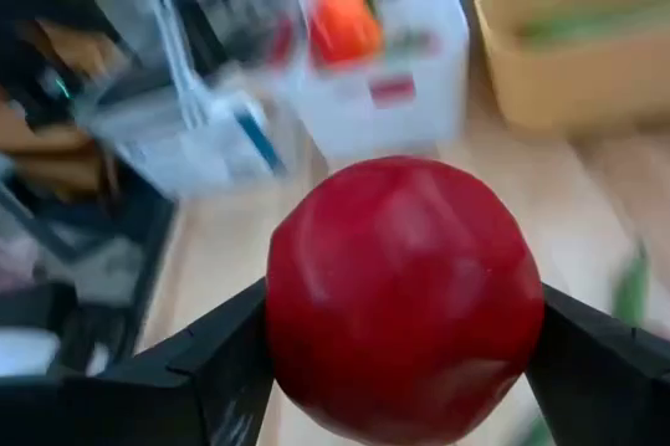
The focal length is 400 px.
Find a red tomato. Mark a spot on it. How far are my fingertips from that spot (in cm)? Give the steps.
Where the fingertips would meet: pixel (399, 294), depth ≈ 10.9 cm
Red tomato: pixel (404, 303), depth ≈ 7.2 cm
Forward = object depth - fingertip depth = 7.2 - 10.9 = -3.7 cm
Right of the fingertips ≈ -0.3 cm
Down from the fingertips ≈ -0.5 cm
Total distance = √(forward² + right² + down²) = √((-3.7)² + (-0.3)² + (-0.5)²) = 3.7 cm
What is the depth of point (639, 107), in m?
0.265
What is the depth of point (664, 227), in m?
0.228
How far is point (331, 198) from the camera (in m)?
0.083
